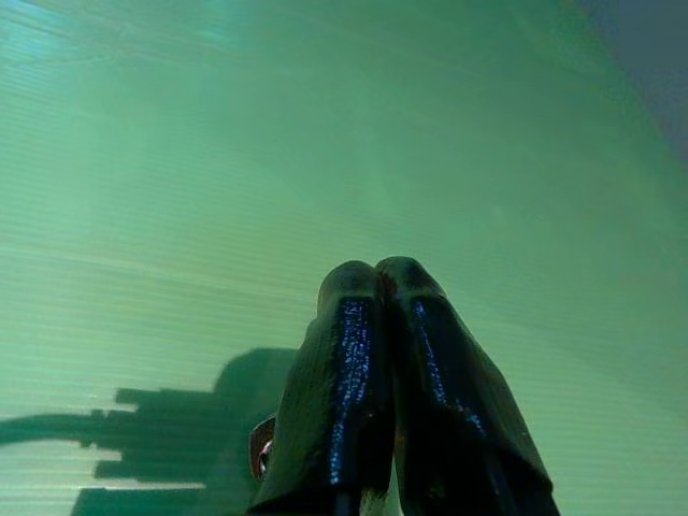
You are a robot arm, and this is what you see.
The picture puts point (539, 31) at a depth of 38.7 centimeters.
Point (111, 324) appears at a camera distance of 11.7 centimeters.
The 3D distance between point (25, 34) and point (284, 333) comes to 15.1 centimeters.
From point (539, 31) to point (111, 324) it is 42.0 centimeters.
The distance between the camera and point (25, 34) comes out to 16.5 centimeters.
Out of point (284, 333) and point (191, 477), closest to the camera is point (191, 477).
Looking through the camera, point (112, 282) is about 12.4 centimeters away.
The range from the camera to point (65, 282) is 11.9 centimeters.
